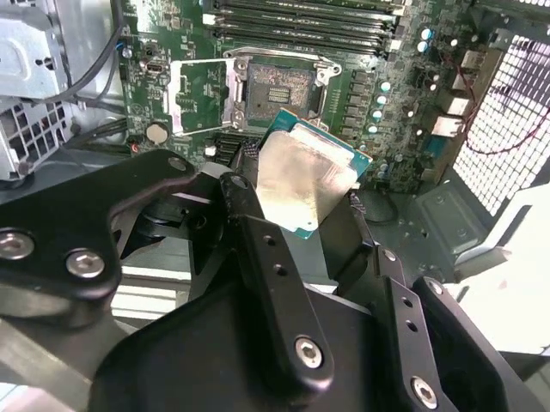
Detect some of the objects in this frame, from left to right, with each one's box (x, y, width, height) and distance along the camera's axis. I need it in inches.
black cable: [34, 0, 91, 104], 10.0 in
black cable: [69, 100, 56, 15], 13.2 in
black cable: [75, 142, 56, 16], 14.2 in
green motherboard: [121, 0, 362, 193], 11.9 in
black RAM slot: [215, 25, 167, 30], 11.0 in
black RAM slot: [217, 9, 174, 31], 10.8 in
metal CPU socket: [246, 64, 70, 57], 12.0 in

